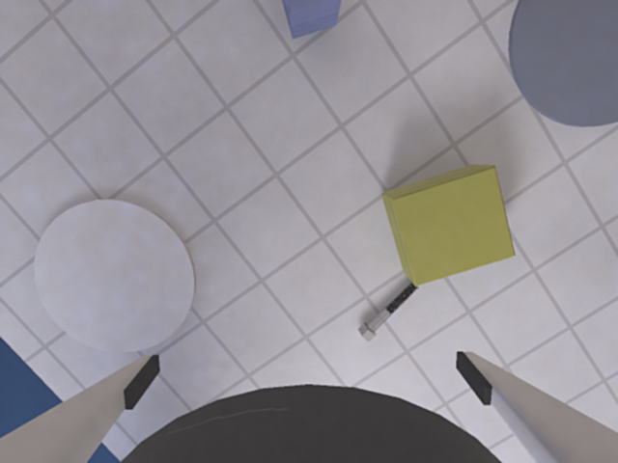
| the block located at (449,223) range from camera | 0.183 metres |
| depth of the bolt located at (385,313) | 0.214 metres |
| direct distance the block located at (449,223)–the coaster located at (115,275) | 0.186 metres |
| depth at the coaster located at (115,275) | 0.213 metres |
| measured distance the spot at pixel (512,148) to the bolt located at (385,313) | 0.116 metres |
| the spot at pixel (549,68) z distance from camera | 0.192 metres |
